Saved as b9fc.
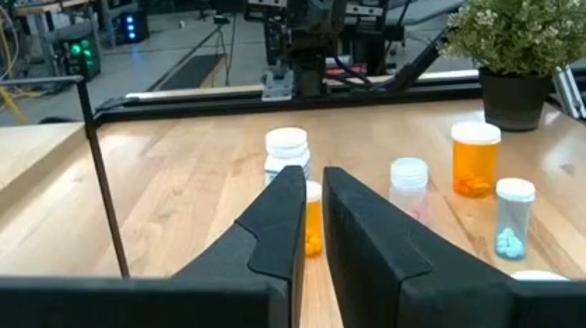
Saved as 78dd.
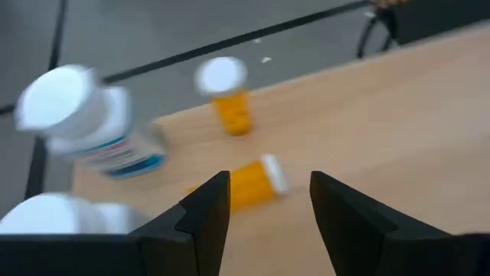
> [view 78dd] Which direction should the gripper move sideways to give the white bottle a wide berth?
right
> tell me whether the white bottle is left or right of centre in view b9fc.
right
